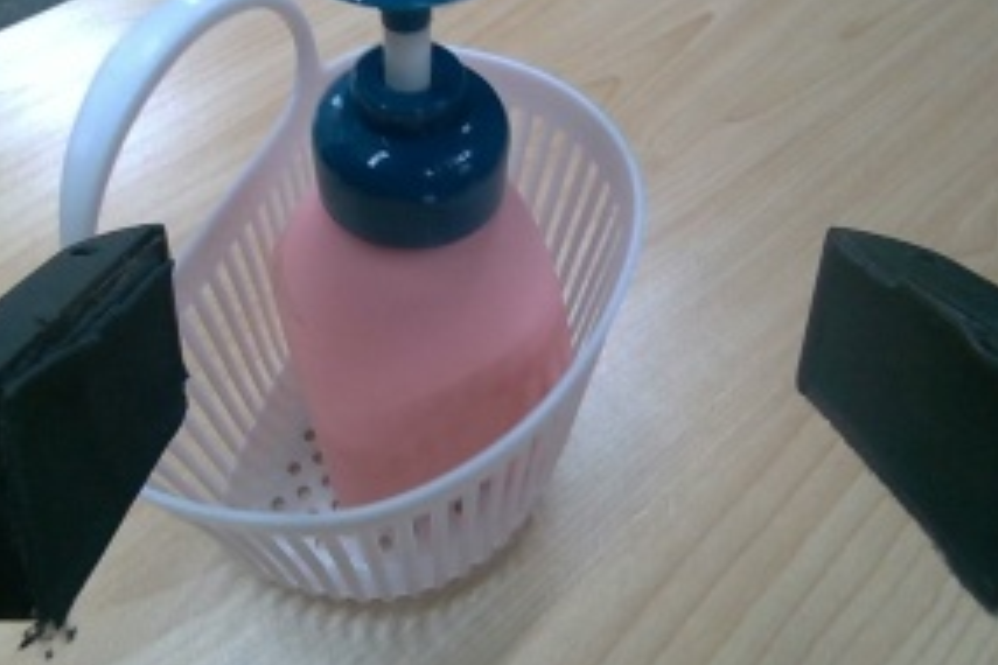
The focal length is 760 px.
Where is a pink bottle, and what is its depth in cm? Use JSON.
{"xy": [414, 281], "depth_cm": 14.8}
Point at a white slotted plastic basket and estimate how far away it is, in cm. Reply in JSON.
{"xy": [239, 470], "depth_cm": 22.7}
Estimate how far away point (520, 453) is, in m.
0.158
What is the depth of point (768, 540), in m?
0.228
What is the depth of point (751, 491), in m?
0.237
